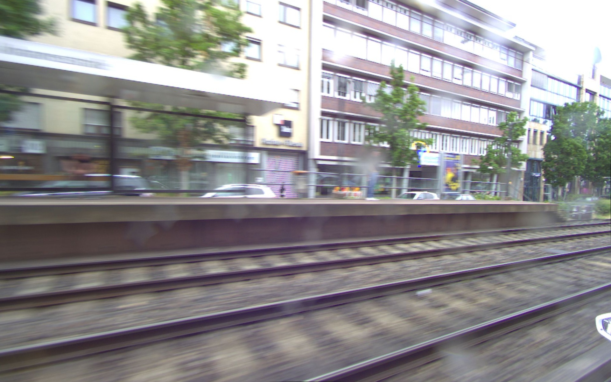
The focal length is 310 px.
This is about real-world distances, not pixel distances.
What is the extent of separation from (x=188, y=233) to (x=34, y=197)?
291 cm

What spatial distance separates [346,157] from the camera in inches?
926

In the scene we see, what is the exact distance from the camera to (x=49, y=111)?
1530 cm

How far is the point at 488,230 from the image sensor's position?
11361 millimetres

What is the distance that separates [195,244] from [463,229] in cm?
1024

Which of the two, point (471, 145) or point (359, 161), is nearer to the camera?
point (359, 161)

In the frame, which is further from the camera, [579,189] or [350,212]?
[579,189]

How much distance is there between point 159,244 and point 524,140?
40.9m

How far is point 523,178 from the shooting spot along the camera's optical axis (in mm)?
37884

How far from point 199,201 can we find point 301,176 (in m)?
4.23

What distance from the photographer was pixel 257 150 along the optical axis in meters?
20.8

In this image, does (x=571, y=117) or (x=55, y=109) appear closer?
(x=55, y=109)

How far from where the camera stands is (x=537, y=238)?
10.3 m

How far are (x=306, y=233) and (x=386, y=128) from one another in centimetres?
1727

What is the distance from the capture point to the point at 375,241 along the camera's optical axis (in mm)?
8568

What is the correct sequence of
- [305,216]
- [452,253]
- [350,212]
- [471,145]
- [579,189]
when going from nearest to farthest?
[452,253]
[305,216]
[350,212]
[471,145]
[579,189]

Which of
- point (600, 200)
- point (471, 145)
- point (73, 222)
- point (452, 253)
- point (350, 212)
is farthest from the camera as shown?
point (471, 145)

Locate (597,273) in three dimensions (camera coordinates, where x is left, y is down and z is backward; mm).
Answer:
(-5763, 1533, -6227)

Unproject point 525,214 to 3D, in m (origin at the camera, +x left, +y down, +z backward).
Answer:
(-10.82, 0.99, -15.57)

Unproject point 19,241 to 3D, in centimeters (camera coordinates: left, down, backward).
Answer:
(549, 88, -596)

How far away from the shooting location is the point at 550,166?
4098 centimetres

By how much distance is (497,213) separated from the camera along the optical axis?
559 inches

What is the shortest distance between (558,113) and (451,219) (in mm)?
33169
